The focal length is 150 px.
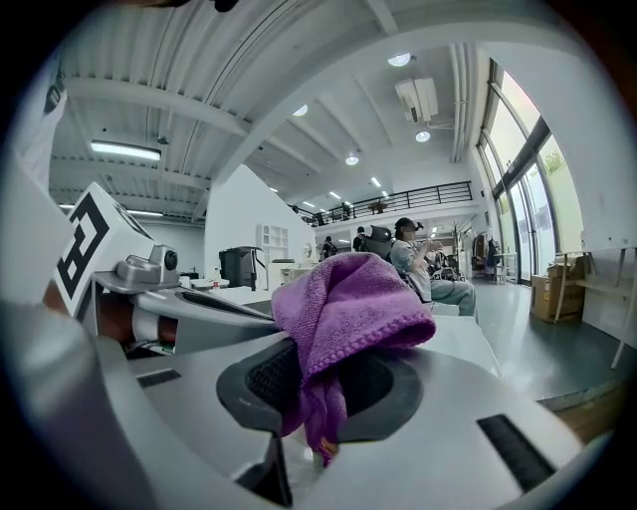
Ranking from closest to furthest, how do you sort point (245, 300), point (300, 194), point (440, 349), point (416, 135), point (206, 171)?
point (440, 349) → point (245, 300) → point (206, 171) → point (416, 135) → point (300, 194)

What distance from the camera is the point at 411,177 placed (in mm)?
5208

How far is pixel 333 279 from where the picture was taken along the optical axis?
9.9 centimetres

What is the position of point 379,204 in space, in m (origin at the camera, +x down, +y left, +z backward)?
(-2.246, -2.522, -6.171)

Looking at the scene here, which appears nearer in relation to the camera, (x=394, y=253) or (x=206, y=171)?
(x=394, y=253)

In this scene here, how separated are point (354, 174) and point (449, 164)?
13.503 ft

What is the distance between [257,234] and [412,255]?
372.1cm

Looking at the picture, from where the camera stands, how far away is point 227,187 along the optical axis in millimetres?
2993

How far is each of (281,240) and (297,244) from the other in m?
0.752

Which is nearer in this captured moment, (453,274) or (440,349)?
(440,349)

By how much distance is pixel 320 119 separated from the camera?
4273 millimetres

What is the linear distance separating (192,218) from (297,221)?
12.108 ft

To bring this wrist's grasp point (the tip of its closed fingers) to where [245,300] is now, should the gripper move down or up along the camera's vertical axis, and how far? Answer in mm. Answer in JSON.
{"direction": "down", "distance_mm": 264}

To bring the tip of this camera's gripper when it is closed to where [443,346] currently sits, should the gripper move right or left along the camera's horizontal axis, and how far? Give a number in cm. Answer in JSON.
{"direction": "right", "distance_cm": 40.0}

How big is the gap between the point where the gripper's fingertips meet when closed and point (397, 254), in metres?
1.338

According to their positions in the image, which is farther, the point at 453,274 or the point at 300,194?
the point at 300,194

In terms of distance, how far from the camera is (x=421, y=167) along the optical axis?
490.4cm

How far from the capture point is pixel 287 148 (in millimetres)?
5509

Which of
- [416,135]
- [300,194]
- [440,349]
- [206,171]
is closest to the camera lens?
[440,349]

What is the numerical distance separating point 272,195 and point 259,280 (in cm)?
293.9

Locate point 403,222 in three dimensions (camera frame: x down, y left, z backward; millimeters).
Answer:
(-323, -790, -1339)

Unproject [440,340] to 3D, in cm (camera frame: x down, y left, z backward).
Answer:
(29.1, -40.8, -39.9)

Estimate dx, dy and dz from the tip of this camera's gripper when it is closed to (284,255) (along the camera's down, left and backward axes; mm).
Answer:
(-66, 1188, -4541)

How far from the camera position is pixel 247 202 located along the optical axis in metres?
3.596

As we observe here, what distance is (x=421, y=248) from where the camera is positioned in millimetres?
1212

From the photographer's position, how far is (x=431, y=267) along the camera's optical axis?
4.105 feet

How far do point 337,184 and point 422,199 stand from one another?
158.40 inches
